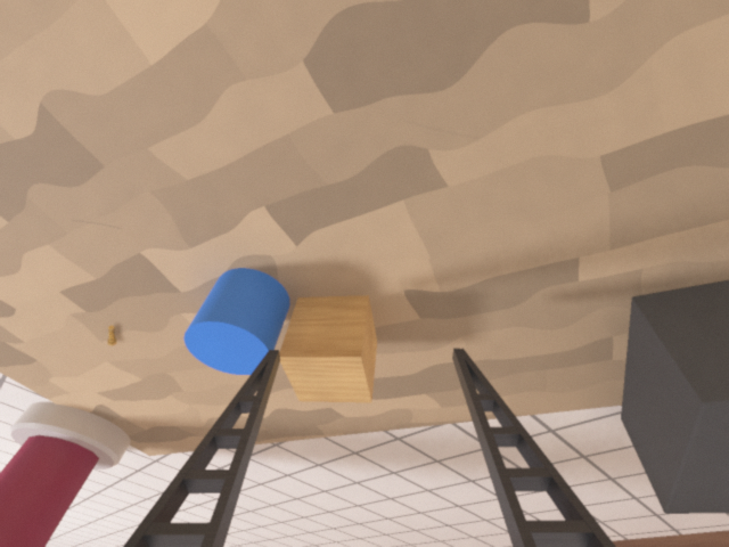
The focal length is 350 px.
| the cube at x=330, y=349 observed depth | 155 mm. |
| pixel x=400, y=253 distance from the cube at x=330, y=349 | 52 mm. |
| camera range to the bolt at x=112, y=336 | 218 mm. |
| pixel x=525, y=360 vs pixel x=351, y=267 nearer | Pixel x=351, y=267. |
